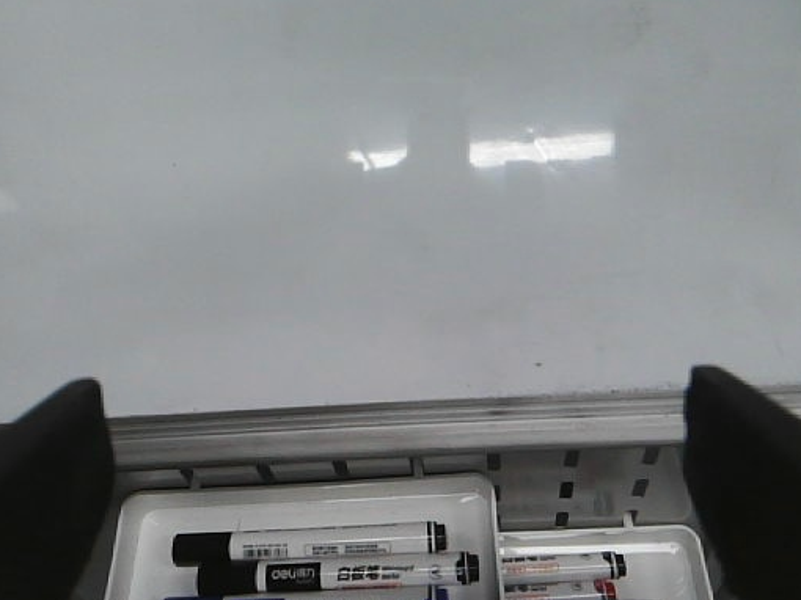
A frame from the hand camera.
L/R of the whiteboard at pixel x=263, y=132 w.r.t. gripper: left
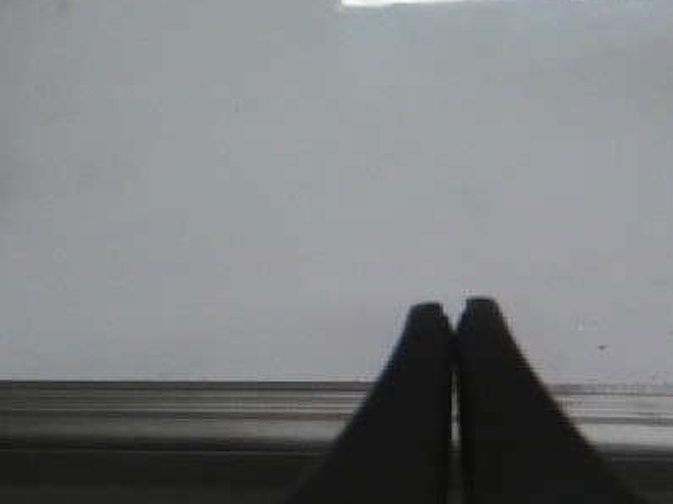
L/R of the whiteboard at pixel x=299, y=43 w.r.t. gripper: left
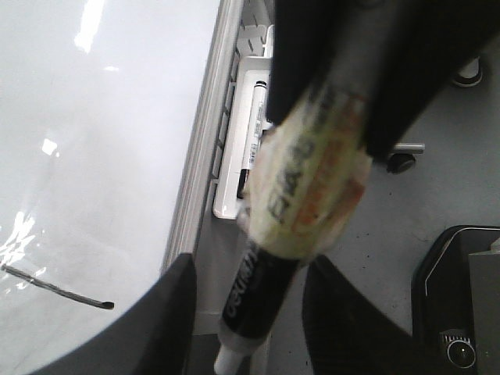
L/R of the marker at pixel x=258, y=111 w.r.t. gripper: right
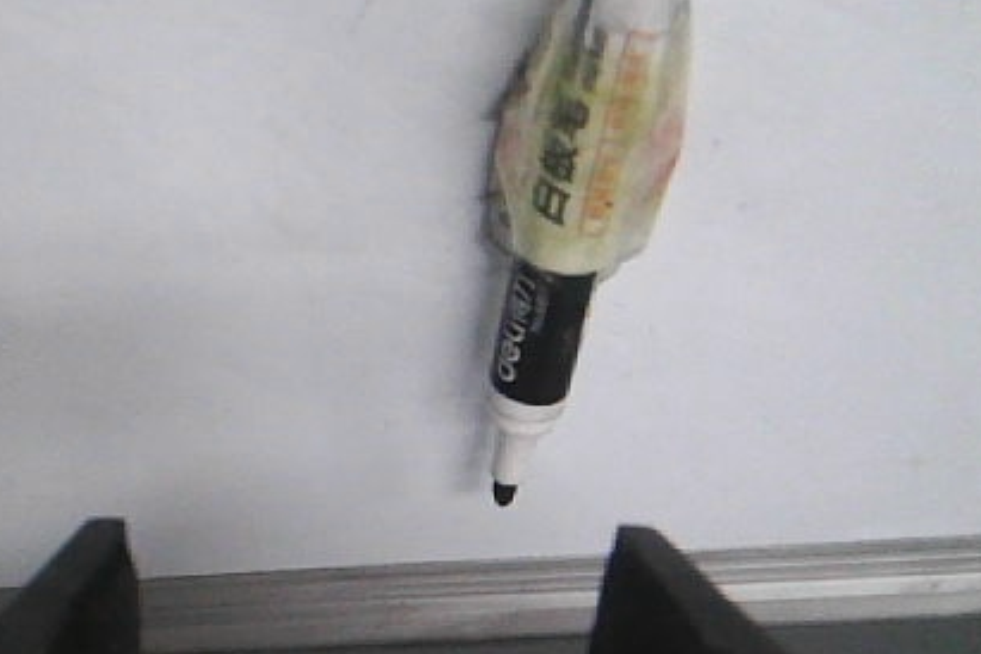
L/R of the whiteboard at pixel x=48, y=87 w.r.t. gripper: left
